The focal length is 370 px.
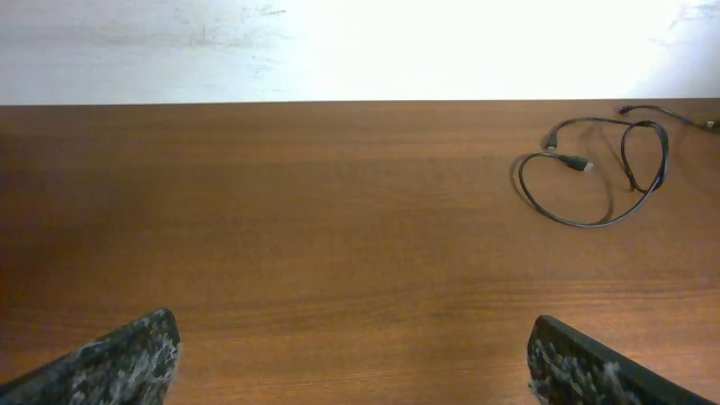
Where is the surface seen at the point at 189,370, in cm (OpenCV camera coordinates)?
(-19.7, 19.2, 41.5)

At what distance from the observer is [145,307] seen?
45.2cm

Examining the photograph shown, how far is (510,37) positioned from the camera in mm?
620

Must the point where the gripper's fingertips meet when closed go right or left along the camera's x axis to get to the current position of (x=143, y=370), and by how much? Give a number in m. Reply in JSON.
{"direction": "left", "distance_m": 0.047}

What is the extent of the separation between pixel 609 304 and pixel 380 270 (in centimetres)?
31.8

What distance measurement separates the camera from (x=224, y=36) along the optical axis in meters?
0.57

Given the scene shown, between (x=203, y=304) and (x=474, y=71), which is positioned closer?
(x=203, y=304)

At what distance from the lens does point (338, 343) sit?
44.5 cm

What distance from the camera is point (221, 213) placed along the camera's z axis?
0.54 meters

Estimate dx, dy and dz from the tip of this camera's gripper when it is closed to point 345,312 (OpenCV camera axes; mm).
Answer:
(-19, 105, 372)

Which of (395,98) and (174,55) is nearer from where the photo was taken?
(174,55)

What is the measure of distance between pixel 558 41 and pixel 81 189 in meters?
0.81

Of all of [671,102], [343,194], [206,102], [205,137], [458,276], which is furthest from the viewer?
[671,102]

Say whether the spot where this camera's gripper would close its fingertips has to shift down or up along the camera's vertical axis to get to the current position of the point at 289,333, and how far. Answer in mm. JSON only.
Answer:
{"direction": "down", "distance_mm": 126}

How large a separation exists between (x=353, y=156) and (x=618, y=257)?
434 millimetres

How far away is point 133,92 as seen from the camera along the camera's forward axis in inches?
24.90

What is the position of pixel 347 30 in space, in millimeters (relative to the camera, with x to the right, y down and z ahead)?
(-23, -275, 582)

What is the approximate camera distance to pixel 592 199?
0.60m

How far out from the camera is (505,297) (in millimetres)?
493

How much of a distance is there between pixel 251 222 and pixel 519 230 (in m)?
0.40

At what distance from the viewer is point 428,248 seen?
0.53 m

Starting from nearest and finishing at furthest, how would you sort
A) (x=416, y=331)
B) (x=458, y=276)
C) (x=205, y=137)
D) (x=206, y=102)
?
(x=416, y=331), (x=458, y=276), (x=205, y=137), (x=206, y=102)

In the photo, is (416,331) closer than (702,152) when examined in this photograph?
Yes

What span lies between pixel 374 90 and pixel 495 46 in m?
0.22

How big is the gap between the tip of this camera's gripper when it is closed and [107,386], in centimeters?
5.4

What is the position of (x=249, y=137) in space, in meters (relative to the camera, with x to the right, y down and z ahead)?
(-0.192, -0.112, 0.625)

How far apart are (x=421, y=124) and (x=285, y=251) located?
13.58 inches
